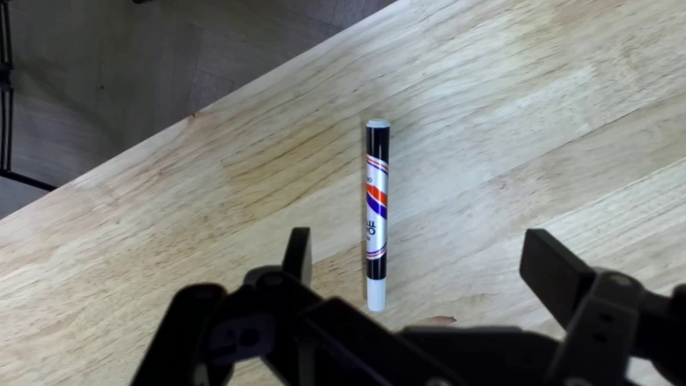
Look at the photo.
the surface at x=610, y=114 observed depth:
278 millimeters
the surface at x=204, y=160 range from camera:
277 millimeters
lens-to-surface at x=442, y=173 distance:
288 millimeters
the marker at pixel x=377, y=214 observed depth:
278 millimeters
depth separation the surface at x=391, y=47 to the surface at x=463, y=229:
45 millimeters
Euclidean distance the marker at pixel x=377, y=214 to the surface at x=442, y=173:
58 millimeters
